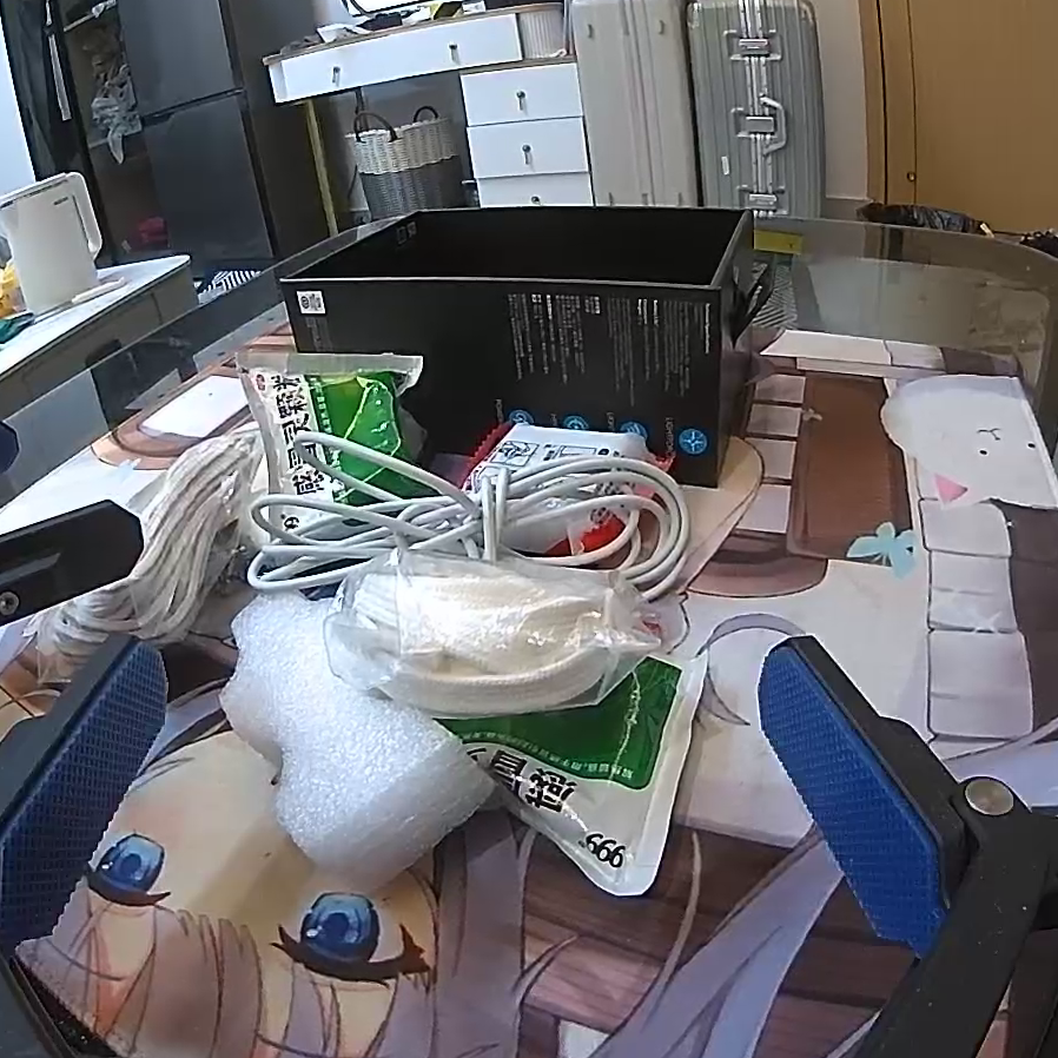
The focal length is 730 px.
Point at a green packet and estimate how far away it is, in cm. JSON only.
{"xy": [334, 395], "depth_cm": 25.2}
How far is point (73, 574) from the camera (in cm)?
14.3
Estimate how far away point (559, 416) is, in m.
0.262
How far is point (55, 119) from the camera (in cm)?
249.6
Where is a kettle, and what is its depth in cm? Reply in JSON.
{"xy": [52, 230], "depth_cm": 105.3}
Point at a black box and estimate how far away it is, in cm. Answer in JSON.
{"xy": [543, 315], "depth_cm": 24.4}
